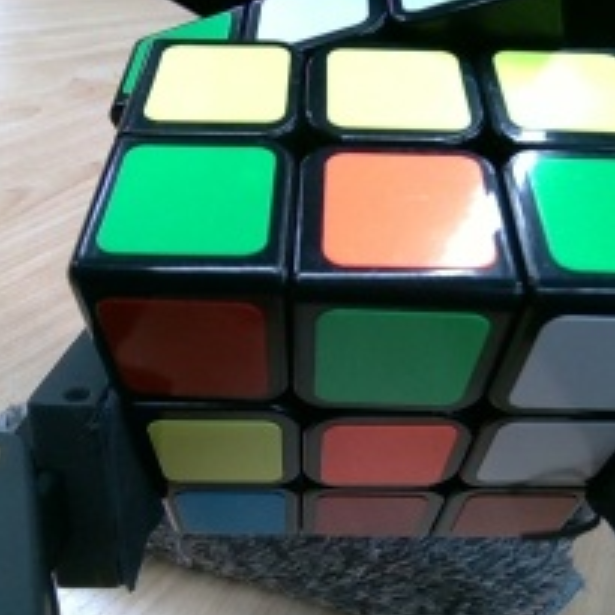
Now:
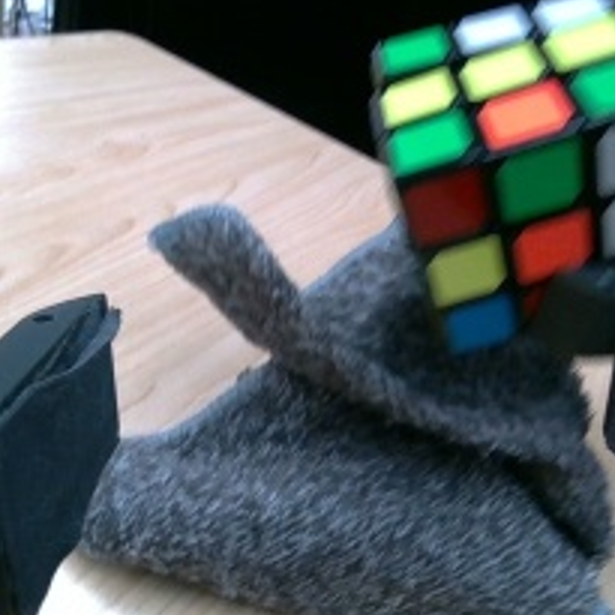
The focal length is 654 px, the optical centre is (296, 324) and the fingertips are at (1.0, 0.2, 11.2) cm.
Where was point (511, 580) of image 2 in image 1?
[478, 553]
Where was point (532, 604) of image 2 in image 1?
[500, 577]
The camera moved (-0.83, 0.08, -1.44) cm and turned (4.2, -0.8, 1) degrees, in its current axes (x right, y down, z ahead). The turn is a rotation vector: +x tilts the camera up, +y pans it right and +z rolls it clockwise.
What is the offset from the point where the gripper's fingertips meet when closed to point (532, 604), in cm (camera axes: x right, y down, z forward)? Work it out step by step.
In image 1: (500, 577)
Lens distortion: small
Corrected for the turn = (500, 577) rotated by (-4.2, 0.8, -1) degrees = (522, 631)
Disparity in y = 631 - 604 = 27 px
Pixels from centre = 631 - 324 = 307 px
Depth = (focal length * move down - pixels from centre * move ahead) / disparity = (654 * 0.08 - 307 * (-1.44)) / 27 = (52.32 - (-442.08)) / 27 = 494.4 / 27 = 18.3 cm
Right of the camera = (x - centre x) * depth / focal length = (532 - 296) * 18.3 / 654 = 6.6 cm
Down from the camera = (y - centre y) * depth / focal length = (604 - 324) * 18.3 / 654 = 7.8 cm
From the fingertips = (right, down, depth) - fingertips = (6.6, 7.8, 18.3) - (1.0, 0.2, 11.2) = (5.6, 7.6, 7.1) cm
Between the fingers? no
